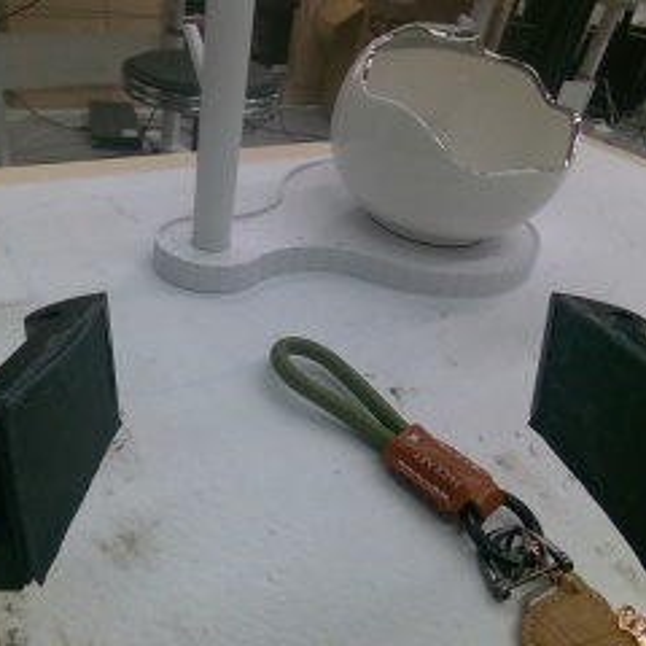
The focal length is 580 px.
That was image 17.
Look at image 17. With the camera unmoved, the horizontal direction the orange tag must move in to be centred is left.
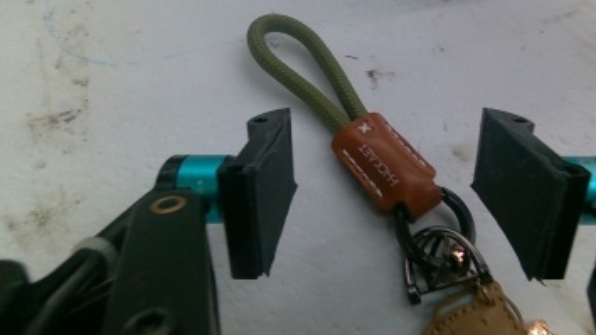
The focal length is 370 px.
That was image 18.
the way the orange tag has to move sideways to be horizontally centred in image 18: left.
